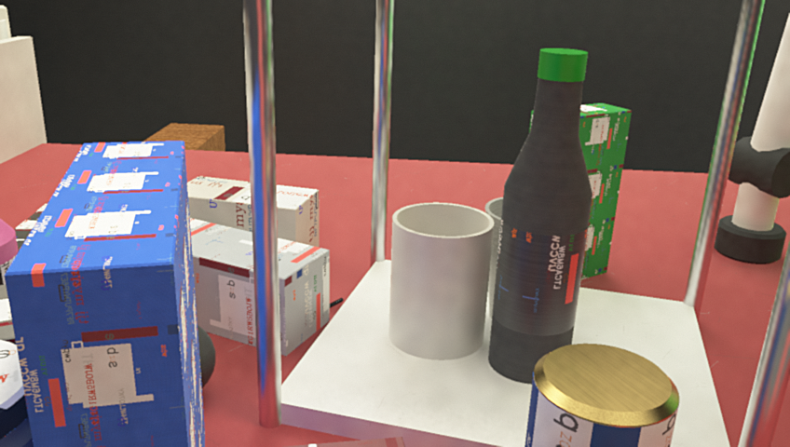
how far between the surface at (695, 181) and the box near (111, 304)
Give it in m. Number only.

0.996

Where along the depth axis is the box near (111, 304), counting from the camera? Give it in m. Number only.

0.248

the depth at the mug near (439, 279)? Give it in m. Number only.

0.516

Depth of the surface at (593, 403) from the viewer? Give it in m. Number only.

0.311

How far would I have to move to get from the bottle near (543, 225) to the mug near (439, 279) in a straight line? Give it in m. Number only.

0.089

The surface at (773, 367) or the bottle near (543, 225): which one is nearer the camera?

surface at (773, 367)

